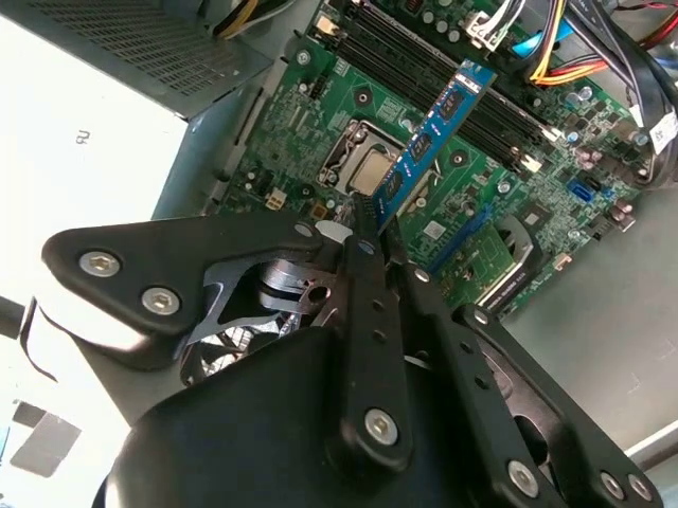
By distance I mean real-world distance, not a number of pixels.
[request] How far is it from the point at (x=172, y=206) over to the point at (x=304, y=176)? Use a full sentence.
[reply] The straight-line distance between the point at (x=172, y=206) and the point at (x=304, y=176) is 12 centimetres.
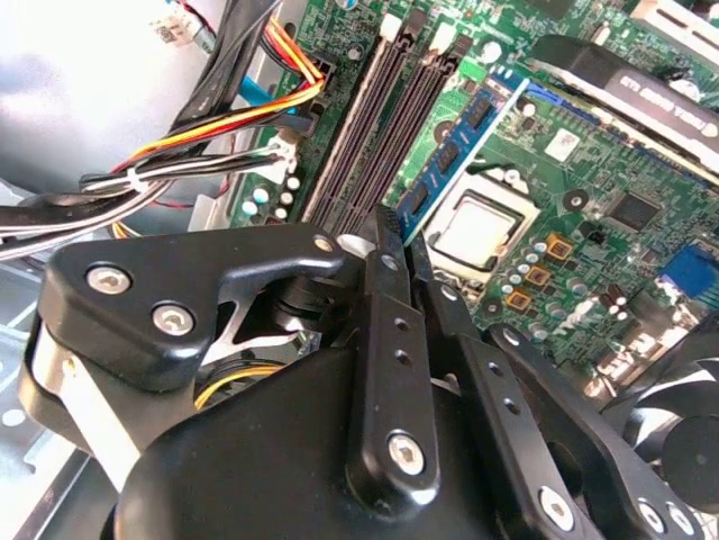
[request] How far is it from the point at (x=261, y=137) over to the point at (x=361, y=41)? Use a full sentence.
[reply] The straight-line distance between the point at (x=261, y=137) and the point at (x=361, y=41) is 6 centimetres.
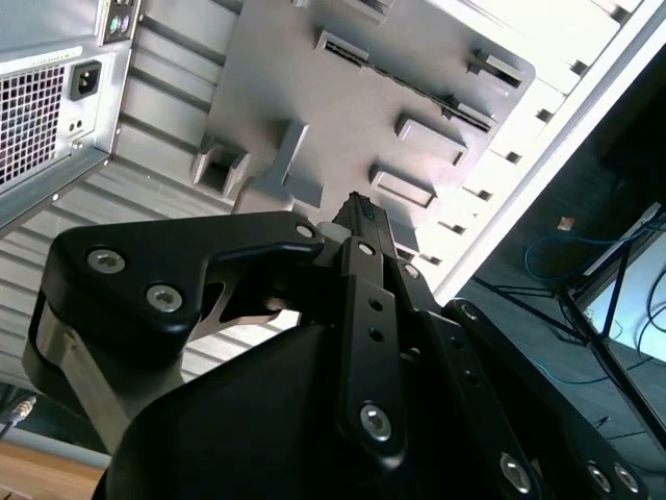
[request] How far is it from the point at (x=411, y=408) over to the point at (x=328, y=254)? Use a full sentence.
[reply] The straight-line distance between the point at (x=411, y=408) and the point at (x=328, y=254) is 5 centimetres.
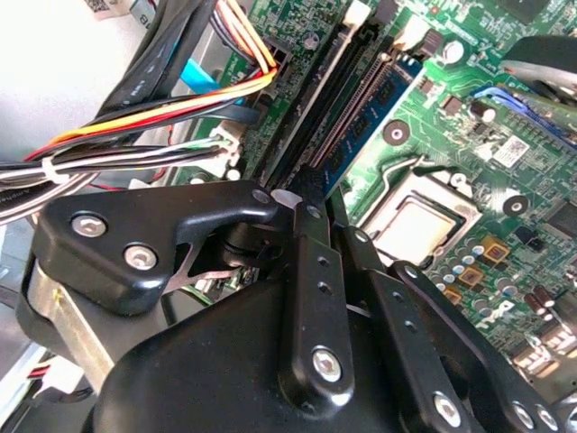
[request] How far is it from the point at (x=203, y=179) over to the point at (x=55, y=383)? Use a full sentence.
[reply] The straight-line distance between the point at (x=203, y=179) and the point at (x=55, y=383) is 10 centimetres.
